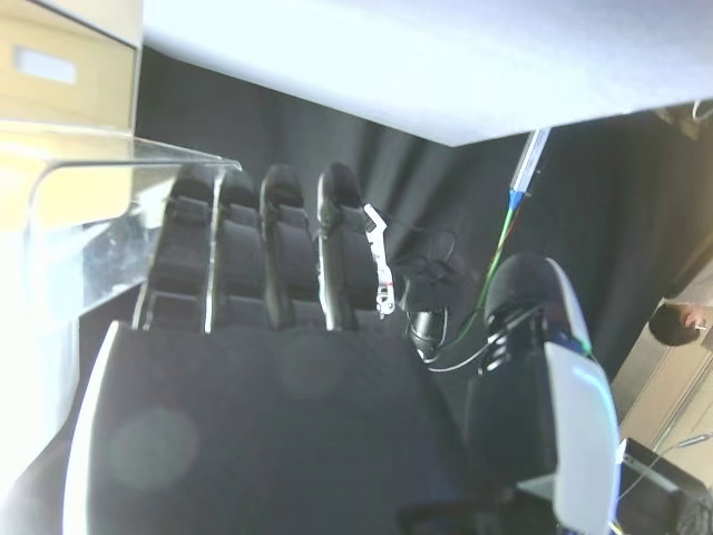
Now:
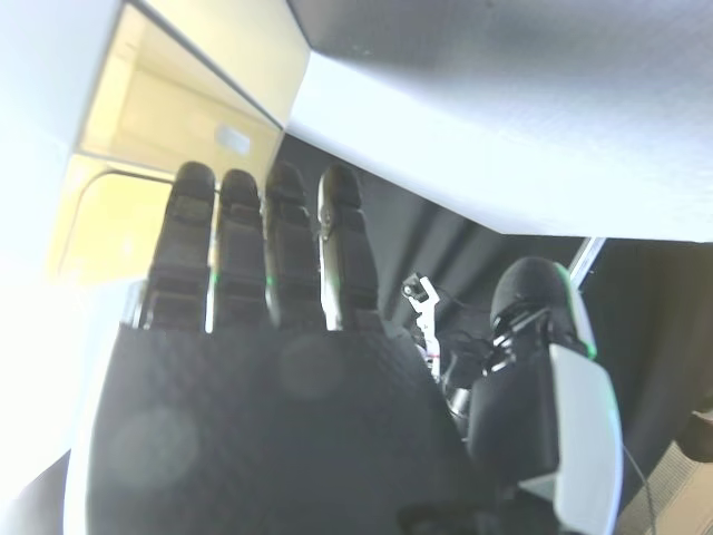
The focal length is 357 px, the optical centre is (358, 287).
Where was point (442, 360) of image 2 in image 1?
[396, 287]
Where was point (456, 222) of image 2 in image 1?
[403, 142]
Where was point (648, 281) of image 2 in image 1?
[608, 176]
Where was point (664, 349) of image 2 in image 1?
[628, 243]
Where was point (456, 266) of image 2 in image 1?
[410, 190]
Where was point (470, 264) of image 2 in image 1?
[425, 185]
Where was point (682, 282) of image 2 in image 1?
[642, 173]
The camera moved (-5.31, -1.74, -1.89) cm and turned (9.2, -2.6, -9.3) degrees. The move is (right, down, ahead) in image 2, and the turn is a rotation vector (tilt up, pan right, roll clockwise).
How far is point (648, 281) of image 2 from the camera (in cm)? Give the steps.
Same point in image 1: (608, 176)
Lens distortion: too large to triangulate
Depth by eye ≈ 91.9 cm
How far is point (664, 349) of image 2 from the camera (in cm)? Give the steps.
Same point in image 1: (628, 243)
Lens distortion: too large to triangulate
Depth by eye ≈ 94.5 cm
